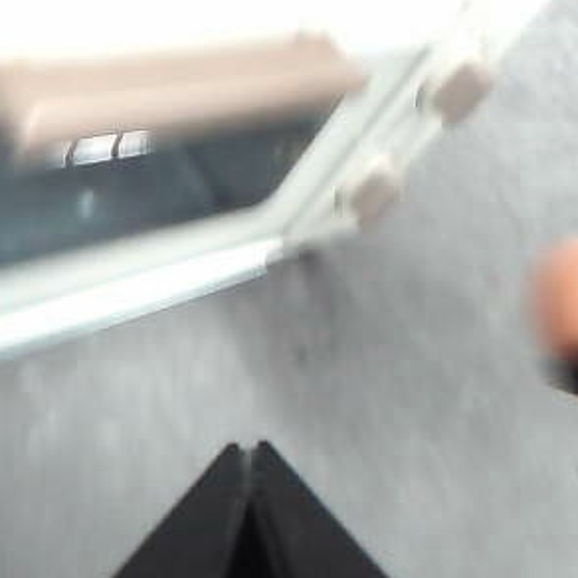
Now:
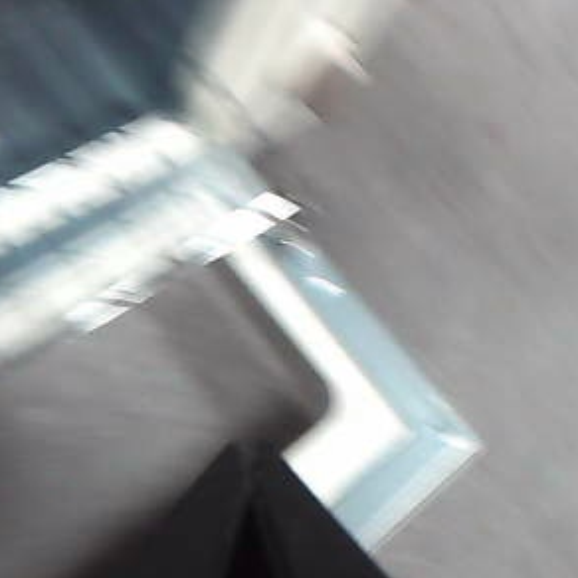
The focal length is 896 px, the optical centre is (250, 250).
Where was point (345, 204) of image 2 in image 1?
[370, 313]
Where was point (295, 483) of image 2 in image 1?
on the gripper
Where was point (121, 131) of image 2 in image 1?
[202, 220]
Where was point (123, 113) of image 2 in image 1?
[204, 207]
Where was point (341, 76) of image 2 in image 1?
[388, 193]
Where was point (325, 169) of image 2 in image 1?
[356, 283]
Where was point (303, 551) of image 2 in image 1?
on the gripper
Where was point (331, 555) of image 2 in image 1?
on the gripper
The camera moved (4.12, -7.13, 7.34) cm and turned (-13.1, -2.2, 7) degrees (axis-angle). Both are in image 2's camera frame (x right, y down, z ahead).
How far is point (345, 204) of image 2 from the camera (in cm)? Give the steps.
Same point in image 1: (370, 313)
Lens distortion: small
With the camera's turn undone = (370, 313) rotated by (13.1, 2.2, -7) degrees = (401, 89)
Shift in y = 89 − 204 = -115 px
Pixels from centre = 89 − 250 = -161 px
Depth = (focal length × move down − pixels from centre × move ahead) ÷ shift = (896 × (-7.13) − (-161) × 7.34) ÷ (-115) = (-6388.48 − (-1181.74)) ÷ (-115) = -5206.74 ÷ (-115) = 45.3 cm
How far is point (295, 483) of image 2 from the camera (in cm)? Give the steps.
Same point in image 1: it moves with the camera, so can't triangulate
Depth ≈ 10.3 cm
